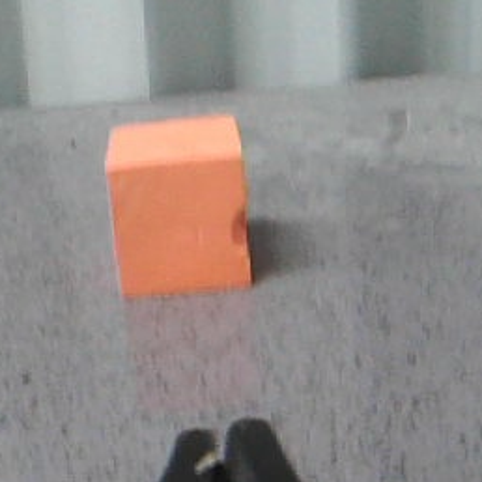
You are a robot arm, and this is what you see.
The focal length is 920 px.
is the orange cube at (178, 204) thinner than 3.2 cm across
Answer yes or no. no
What is the real-world size of the orange cube at (178, 204) at its longest? Roughly is fine. Reply in plain English. The estimated length of the orange cube at (178, 204) is 8 cm.
